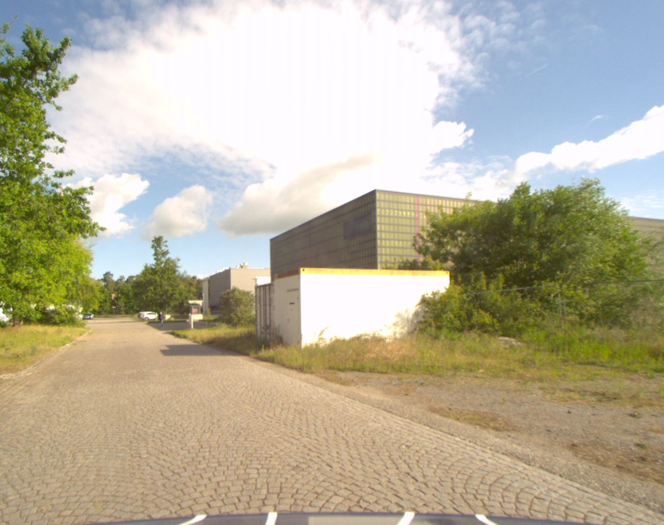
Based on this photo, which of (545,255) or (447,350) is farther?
(545,255)

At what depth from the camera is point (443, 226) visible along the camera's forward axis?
871 inches

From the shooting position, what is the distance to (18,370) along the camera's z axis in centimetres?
989

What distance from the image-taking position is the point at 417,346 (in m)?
12.4

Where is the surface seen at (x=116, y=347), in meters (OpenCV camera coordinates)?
(-10.55, 4.07, 18.08)

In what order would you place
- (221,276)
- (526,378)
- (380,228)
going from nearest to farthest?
(526,378) → (380,228) → (221,276)

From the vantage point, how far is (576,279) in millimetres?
19826

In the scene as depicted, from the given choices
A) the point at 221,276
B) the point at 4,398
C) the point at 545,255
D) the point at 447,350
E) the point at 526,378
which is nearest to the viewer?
the point at 4,398

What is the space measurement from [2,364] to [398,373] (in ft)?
36.7

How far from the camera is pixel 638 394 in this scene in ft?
24.6

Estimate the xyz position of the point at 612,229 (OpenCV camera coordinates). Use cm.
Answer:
(1000, -106, 1670)

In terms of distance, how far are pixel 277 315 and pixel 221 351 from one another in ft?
9.56

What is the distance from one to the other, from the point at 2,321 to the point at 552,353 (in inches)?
578

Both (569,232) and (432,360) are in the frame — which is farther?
(569,232)

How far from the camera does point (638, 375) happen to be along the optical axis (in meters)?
9.45

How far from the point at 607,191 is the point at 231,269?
2328 inches

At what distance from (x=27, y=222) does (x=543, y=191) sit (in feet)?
68.0

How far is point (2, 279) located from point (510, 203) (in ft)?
63.5

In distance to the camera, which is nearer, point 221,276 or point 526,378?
point 526,378

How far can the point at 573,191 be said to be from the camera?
1891cm

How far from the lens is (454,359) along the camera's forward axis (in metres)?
10.1

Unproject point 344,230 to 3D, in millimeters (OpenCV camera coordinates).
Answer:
(792, -2611, 36353)

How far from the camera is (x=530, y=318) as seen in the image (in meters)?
15.6
